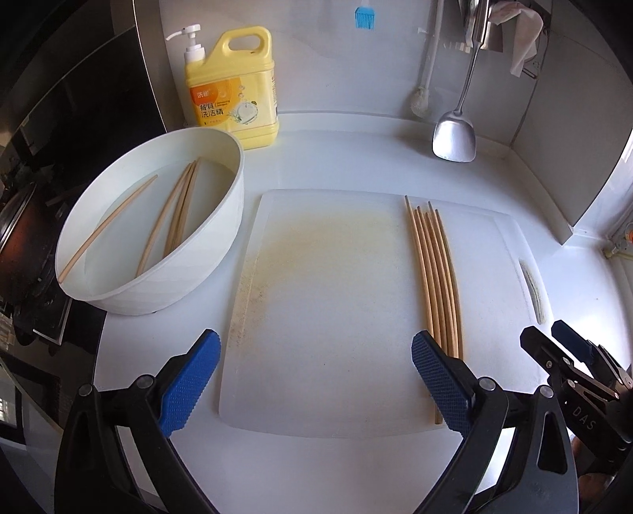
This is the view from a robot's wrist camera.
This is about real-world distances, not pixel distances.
Q: What's the as-the-crow-flies distance from the spot at (x=202, y=212) to the spot at (x=427, y=434)?
A: 33.4 centimetres
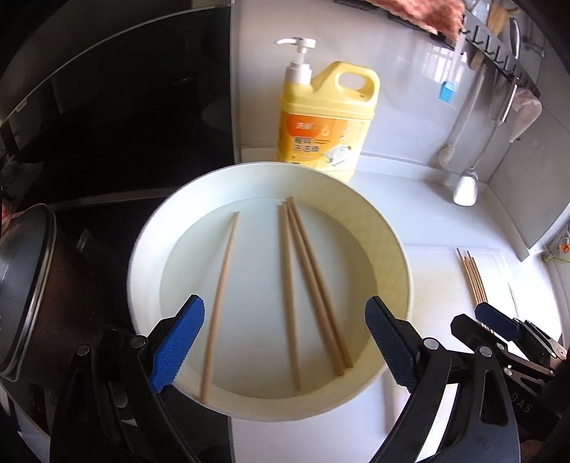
Q: What's the as-the-crow-flies distance from the spot at (x=281, y=249) to the spot at (x=422, y=184)?
A: 40.0 centimetres
